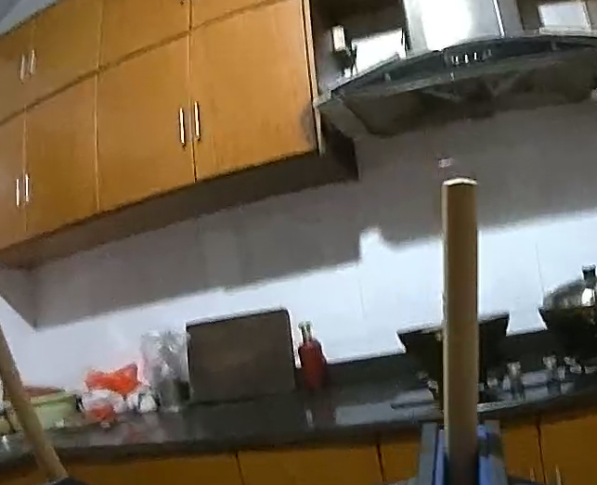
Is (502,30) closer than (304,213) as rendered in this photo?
Yes

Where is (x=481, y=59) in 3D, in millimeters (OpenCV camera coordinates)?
(458, -493, 1402)

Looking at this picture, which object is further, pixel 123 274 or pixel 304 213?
pixel 123 274

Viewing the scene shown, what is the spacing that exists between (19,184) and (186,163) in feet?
2.700

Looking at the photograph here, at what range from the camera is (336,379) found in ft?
6.146

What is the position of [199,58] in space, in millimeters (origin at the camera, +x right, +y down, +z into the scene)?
(-349, -594, 1792)

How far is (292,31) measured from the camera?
5.501 ft

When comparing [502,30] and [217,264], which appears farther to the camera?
[217,264]

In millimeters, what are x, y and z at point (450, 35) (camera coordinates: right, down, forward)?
(416, -618, 1565)

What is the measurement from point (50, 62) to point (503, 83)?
171.8 cm

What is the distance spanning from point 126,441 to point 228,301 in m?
0.687

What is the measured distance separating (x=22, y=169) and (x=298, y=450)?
155.2cm

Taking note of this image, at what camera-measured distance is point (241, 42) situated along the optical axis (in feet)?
5.704

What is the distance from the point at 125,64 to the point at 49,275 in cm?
106.5

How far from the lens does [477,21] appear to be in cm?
154.2

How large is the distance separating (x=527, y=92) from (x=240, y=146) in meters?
0.886

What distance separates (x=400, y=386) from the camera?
160.8 centimetres

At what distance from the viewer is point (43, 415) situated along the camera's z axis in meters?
2.011

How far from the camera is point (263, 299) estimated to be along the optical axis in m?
2.035

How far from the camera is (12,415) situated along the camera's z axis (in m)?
2.056

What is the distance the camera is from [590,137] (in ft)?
5.496

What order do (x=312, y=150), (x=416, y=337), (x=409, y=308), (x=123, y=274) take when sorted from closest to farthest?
(x=416, y=337)
(x=312, y=150)
(x=409, y=308)
(x=123, y=274)

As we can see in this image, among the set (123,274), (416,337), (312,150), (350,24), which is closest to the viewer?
(416,337)
